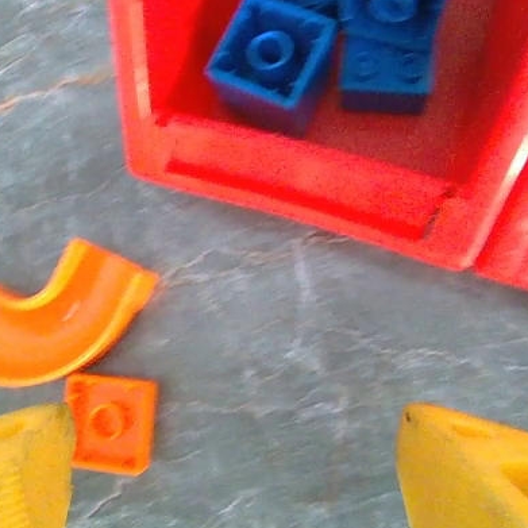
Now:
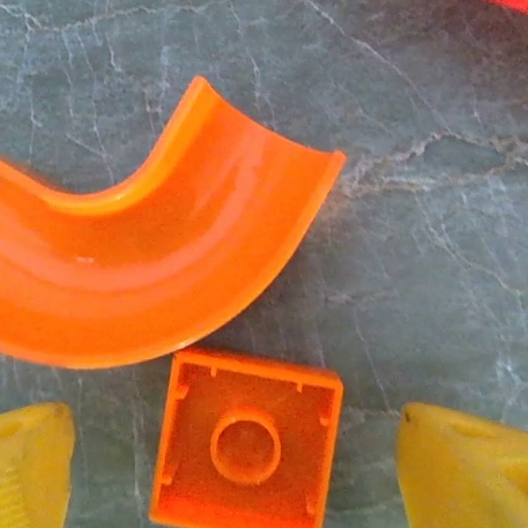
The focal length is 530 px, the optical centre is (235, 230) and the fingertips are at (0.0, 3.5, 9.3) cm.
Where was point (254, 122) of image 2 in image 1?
[113, 253]
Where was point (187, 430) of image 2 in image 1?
[77, 414]
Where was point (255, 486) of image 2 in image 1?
[112, 442]
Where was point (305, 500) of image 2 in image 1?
[135, 448]
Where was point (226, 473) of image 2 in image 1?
[95, 435]
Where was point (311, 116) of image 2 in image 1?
[144, 247]
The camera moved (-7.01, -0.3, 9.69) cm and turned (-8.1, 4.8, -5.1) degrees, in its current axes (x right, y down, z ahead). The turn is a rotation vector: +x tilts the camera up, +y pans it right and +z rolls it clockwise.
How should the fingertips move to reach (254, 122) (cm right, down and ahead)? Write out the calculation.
Same point in image 1: (113, 253)
Lens distortion: small
Corrected for the turn = (113, 253) rotated by (8.1, -4.8, 5.1) degrees = (66, 164)
Disparity in x = 66 - 254 = -188 px
Pixels from centre = 66 - 235 = -169 px
Depth = (focal length * move right - pixels from centre * move ahead) / disparity = (530 * (-7.01) - (-169) * 9.69) / (-188) = (-3715.3 - (-1637.61)) / (-188) = -2077.69 / (-188) = 11.1 cm
Right of the camera = (x - centre x) * depth / focal length = (254 - 235) * 11.1 / 530 = 0.4 cm
Down from the camera = (y - centre y) * depth / focal length = (122 - 230) * 11.1 / 530 = -2.3 cm
Offset = (right, down, depth) - fingertips = (0.4, -2.3, 11.1) - (0.0, 3.5, 9.3) = (0.4, -5.8, 1.8) cm
Between the fingers? no
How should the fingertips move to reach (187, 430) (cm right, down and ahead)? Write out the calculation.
Same point in image 1: (77, 414)
Lens distortion: small
Corrected for the turn = (77, 414) rotated by (8.1, -4.8, 5.1) degrees = (22, 321)
Disparity in x = 22 - 187 = -165 px
Pixels from centre = 22 - 235 = -213 px
Depth = (focal length * move right - pixels from centre * move ahead) / disparity = (530 * (-7.01) - (-213) * 9.69) / (-165) = (-3715.3 - (-2063.97)) / (-165) = -1651.33 / (-165) = 10.0 cm
Right of the camera = (x - centre x) * depth / focal length = (187 - 235) * 10.0 / 530 = -0.9 cm
Down from the camera = (y - centre y) * depth / focal length = (430 - 230) * 10.0 / 530 = 3.8 cm
Offset = (right, down, depth) - fingertips = (-0.9, 3.8, 10.0) - (0.0, 3.5, 9.3) = (-0.9, 0.3, 0.7) cm
Between the fingers? maybe
